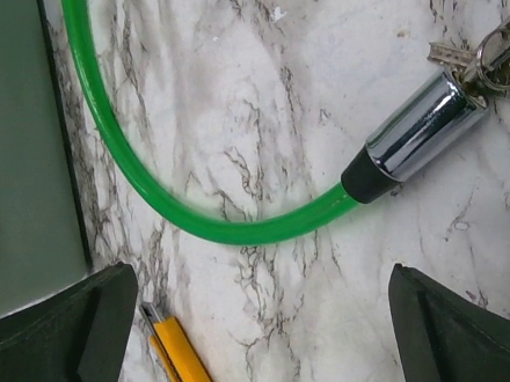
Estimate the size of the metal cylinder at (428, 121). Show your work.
Real size ~ 3.8 cm
Endpoints: (377, 167), (463, 91)
Size in the image = sqrt((463 - 377)**2 + (167 - 91)**2) = 115 px
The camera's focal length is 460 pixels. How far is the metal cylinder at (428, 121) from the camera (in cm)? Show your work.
Depth = focal length * real size / size in the image = 460 * 3.8 / 115 = 15.2 cm
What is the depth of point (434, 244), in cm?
18.2
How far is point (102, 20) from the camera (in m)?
0.30
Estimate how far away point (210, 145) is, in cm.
25.8
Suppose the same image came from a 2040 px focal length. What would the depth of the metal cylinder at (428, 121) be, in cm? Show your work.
Depth = focal length * real size / size in the image = 2040 * 3.8 / 115 = 67.4 cm
